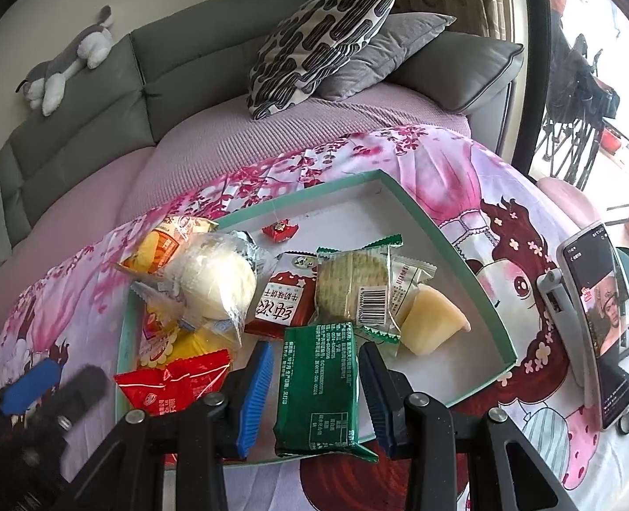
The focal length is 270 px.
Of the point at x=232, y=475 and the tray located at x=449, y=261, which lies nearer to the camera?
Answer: point at x=232, y=475
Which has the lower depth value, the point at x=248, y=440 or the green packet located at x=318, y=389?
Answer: point at x=248, y=440
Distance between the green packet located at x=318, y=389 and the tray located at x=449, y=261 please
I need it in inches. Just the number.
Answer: 5.7
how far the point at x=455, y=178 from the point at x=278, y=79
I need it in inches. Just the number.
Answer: 15.7
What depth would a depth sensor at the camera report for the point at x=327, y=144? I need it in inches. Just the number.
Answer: 15.6
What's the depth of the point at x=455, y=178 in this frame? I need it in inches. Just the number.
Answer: 11.4
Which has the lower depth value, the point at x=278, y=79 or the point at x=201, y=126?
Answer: point at x=278, y=79
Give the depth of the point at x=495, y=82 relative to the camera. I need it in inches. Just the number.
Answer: 16.0
